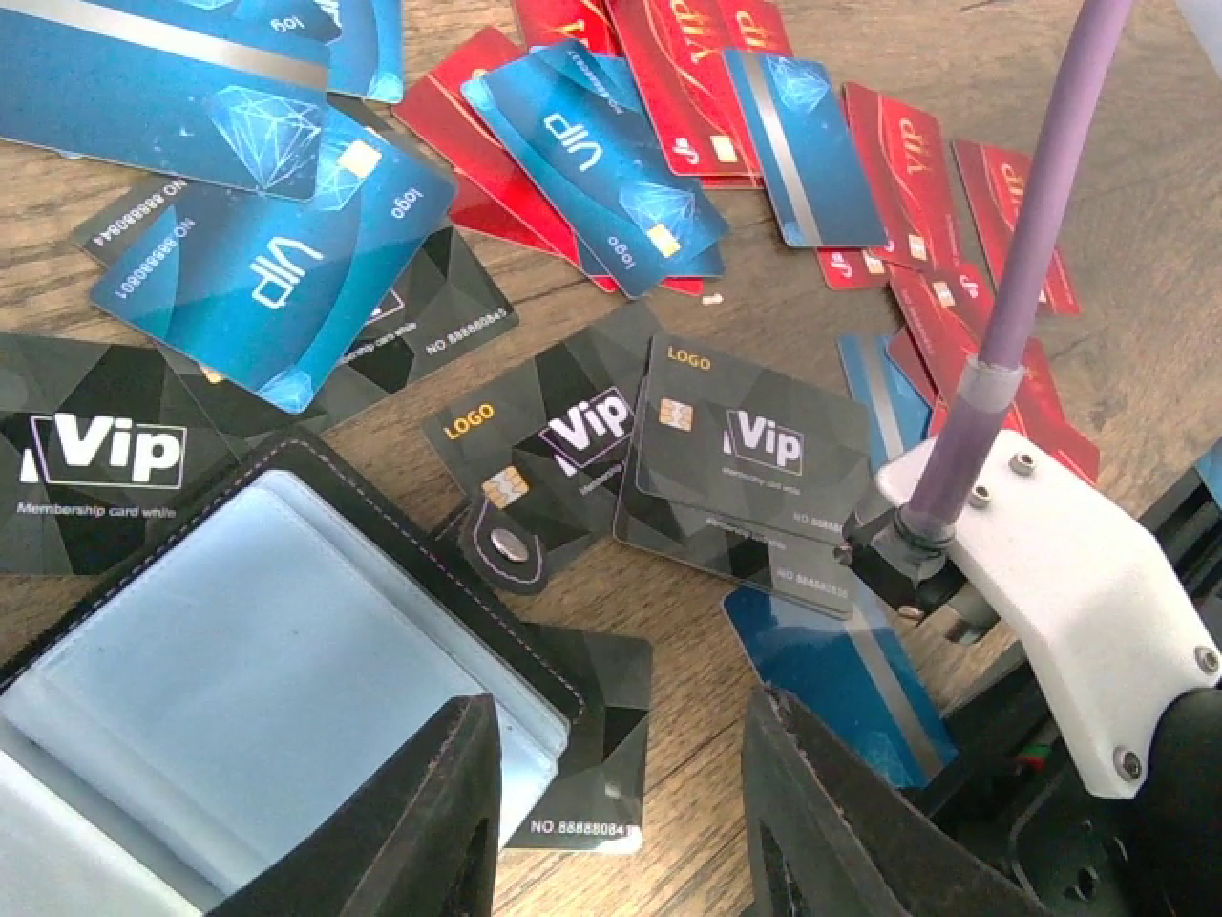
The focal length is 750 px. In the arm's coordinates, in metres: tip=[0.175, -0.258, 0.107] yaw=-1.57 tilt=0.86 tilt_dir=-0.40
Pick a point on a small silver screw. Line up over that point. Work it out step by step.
Small silver screw: pixel (1127, 759)
Going straight down, the gripper lands at: (453, 733)
Gap right in the picture ~ 0.099 m
Gap up in the picture ~ -0.005 m
Picture right, in the arm's axes = (cos(yaw), sin(yaw)) = (cos(-1.57), sin(-1.57)) = (0.001, -1.000)
Picture up, in the arm's axes = (-sin(yaw), cos(yaw)) = (1.000, 0.001)
Move = gap right * picture right + gap up * picture up = 0.099 * (0.001, -1.000) + (-0.005) * (1.000, 0.001) = (-0.005, -0.099) m
New position = tip + move = (0.175, -0.258) + (-0.005, -0.099) = (0.170, -0.357) m
Distance to move = sqrt((-0.005)**2 + (-0.099)**2) = 0.099 m
Lined up before the move (within 0.02 m)? 0.099 >= 0.02, so no
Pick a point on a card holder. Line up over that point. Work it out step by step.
Card holder: pixel (231, 686)
Going straight down, the gripper lands at: (453, 733)
Gap right in the picture ~ -0.049 m
Gap up in the picture ~ 0.009 m
Picture right, in the arm's axes = (cos(yaw), sin(yaw)) = (cos(-1.57), sin(-1.57)) = (0.001, -1.000)
Picture up, in the arm's axes = (-sin(yaw), cos(yaw)) = (1.000, 0.001)
Move = gap right * picture right + gap up * picture up = -0.049 * (0.001, -1.000) + 0.009 * (1.000, 0.001) = (0.009, 0.049) m
New position = tip + move = (0.175, -0.258) + (0.009, 0.049) = (0.184, -0.209) m
Distance to move = sqrt(0.009**2 + 0.049**2) = 0.050 m
Lined up before the move (within 0.02 m)? 0.050 >= 0.02, so no
